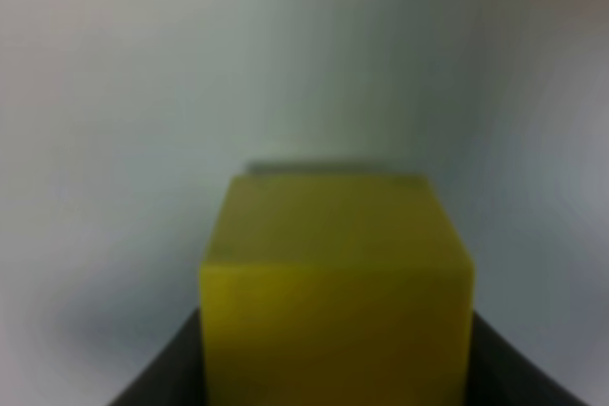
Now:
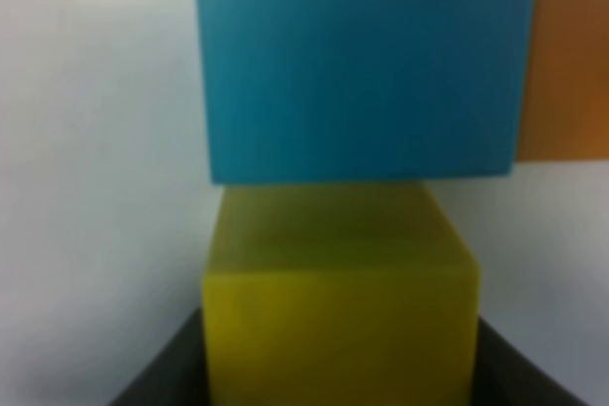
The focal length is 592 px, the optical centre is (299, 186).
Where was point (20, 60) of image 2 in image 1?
out of view
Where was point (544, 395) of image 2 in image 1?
on the gripper
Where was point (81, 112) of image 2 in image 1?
out of view
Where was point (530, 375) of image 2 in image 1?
on the gripper
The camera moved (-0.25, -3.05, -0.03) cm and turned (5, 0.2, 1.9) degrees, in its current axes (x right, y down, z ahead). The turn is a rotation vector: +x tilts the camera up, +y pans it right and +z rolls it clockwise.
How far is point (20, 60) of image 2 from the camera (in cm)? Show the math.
In image 1: out of view, so can't triangulate
Depth ≈ 10.5 cm
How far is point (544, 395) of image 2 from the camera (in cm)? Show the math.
In image 1: it moves with the camera, so can't triangulate
Depth ≈ 8.9 cm
